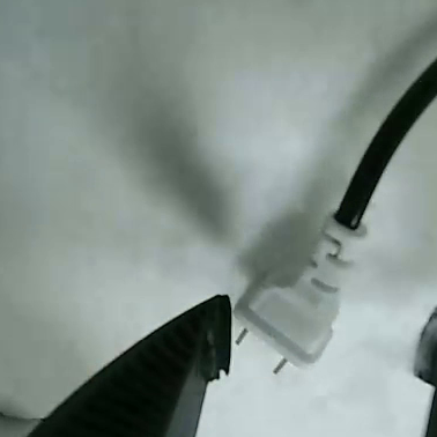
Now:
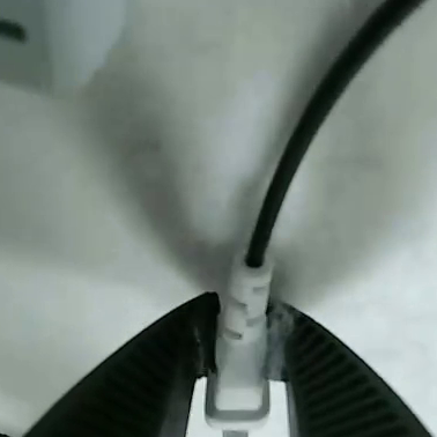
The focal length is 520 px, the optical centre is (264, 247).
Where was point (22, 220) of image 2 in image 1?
out of view
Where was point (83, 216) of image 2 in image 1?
out of view
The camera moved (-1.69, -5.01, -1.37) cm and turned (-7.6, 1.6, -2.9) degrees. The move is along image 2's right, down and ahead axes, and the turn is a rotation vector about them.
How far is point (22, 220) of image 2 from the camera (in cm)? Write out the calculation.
Same point in image 1: out of view, so can't triangulate
Depth by eye ~ 11.7 cm
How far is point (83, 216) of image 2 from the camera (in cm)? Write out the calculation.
Same point in image 1: out of view, so can't triangulate
Depth by eye ~ 11.3 cm
